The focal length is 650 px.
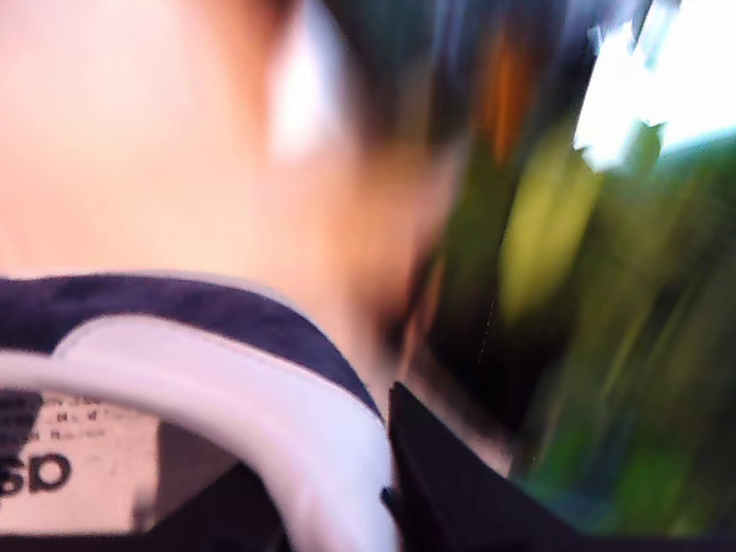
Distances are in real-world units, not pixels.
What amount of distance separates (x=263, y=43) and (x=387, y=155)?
10.3 centimetres

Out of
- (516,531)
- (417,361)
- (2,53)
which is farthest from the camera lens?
(417,361)

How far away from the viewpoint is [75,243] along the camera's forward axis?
0.319m

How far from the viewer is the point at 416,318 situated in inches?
15.46

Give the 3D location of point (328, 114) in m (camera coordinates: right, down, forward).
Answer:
(-0.024, -0.099, 0.397)

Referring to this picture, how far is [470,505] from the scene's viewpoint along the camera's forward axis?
8.6cm

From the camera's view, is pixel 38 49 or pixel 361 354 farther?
pixel 361 354

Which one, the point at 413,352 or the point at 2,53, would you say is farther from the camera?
the point at 413,352

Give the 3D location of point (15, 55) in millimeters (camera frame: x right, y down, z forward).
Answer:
(-168, -105, 306)

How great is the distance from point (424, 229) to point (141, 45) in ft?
0.671

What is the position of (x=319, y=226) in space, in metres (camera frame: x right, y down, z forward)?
(-0.029, -0.030, 0.392)

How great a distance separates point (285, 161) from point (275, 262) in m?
0.060

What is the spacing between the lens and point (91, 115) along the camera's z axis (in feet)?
1.063

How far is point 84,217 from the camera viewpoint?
0.322 metres

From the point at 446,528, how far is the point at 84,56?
31.6 centimetres

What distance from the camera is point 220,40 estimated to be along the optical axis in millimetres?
361

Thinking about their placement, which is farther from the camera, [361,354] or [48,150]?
[361,354]

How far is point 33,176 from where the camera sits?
310 mm

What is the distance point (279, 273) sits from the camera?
0.377 metres

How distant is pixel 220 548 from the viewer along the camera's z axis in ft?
0.205

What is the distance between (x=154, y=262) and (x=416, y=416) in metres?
0.255

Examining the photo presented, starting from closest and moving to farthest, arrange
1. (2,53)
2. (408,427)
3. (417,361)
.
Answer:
(408,427)
(2,53)
(417,361)

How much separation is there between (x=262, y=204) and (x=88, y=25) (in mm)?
127
